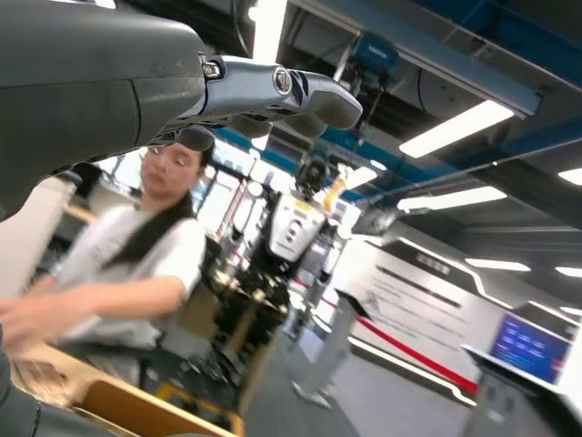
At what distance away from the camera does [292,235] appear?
2.037m

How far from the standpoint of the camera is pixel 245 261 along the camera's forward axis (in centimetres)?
211.8

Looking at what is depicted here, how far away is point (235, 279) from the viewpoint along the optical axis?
83.50 inches

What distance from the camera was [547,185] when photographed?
3475 millimetres

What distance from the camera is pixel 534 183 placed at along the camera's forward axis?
346.6 centimetres

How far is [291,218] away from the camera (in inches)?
80.32

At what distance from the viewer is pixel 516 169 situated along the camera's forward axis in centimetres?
345.6

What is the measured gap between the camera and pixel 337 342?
343.3 cm

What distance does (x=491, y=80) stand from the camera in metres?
2.254
